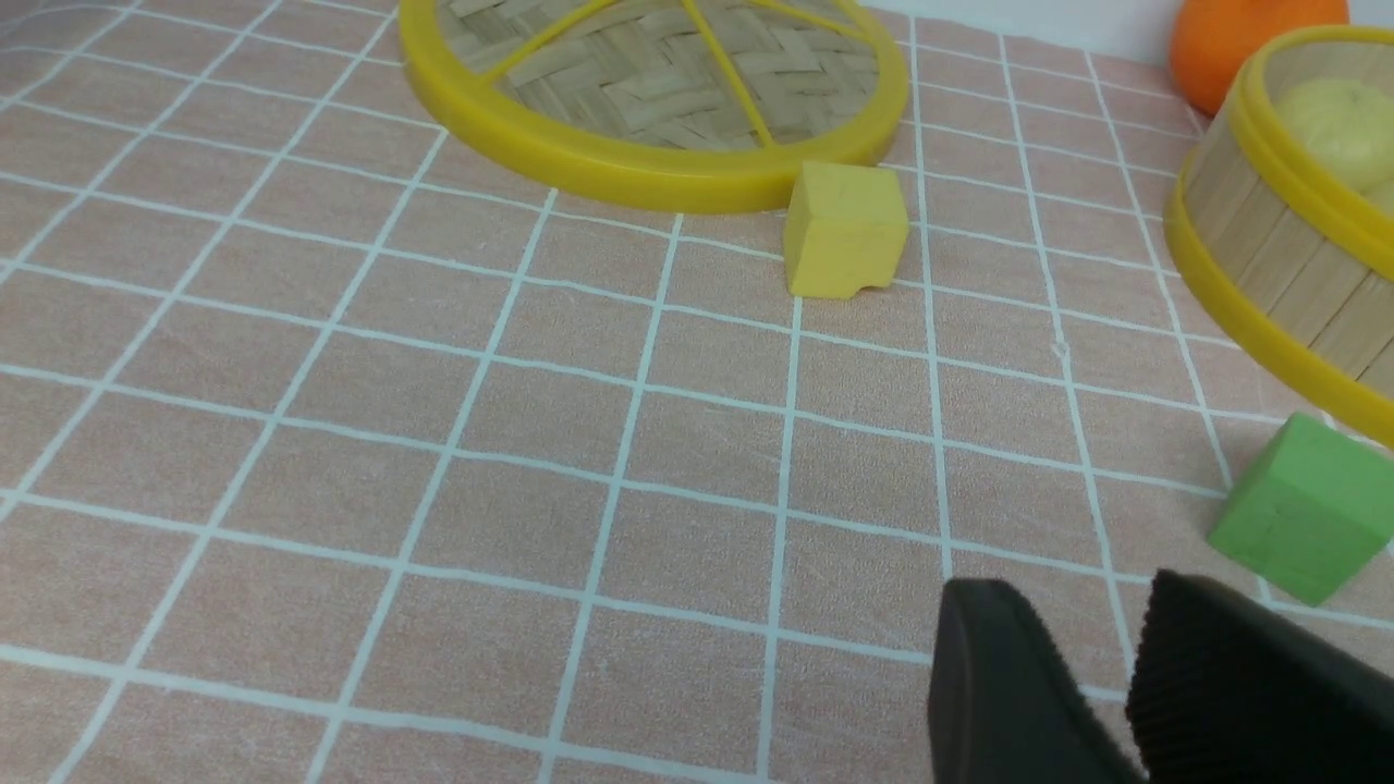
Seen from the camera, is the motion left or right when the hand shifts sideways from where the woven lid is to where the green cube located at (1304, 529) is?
right

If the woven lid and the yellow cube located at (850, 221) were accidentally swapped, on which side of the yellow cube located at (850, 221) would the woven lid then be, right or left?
right

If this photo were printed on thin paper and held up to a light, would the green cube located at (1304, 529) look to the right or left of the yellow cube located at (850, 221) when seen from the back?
left

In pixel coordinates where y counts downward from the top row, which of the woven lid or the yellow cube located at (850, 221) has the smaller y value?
the woven lid

